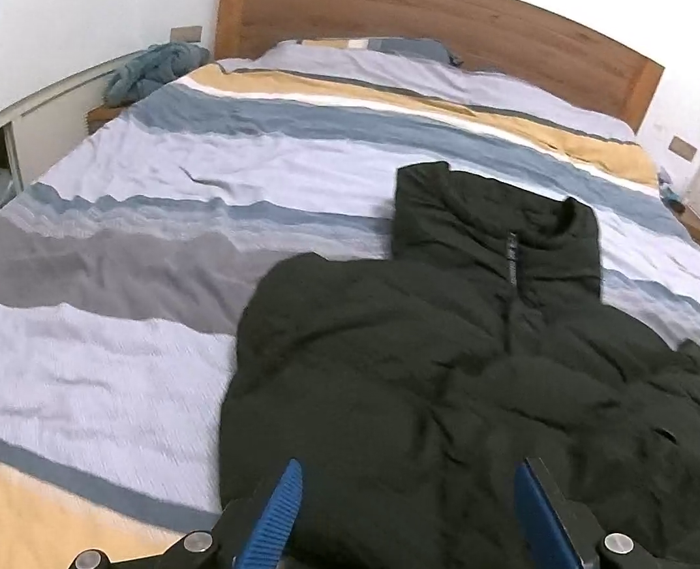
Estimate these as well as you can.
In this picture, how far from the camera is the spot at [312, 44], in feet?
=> 4.4 feet.
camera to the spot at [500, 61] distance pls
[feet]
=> 4.4 feet.
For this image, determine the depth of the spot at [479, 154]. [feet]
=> 2.9 feet.
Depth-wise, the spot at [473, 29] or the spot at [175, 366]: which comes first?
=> The spot at [175, 366].
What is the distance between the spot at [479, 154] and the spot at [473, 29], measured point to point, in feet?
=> 2.7 feet.
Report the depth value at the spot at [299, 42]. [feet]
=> 4.4 feet.
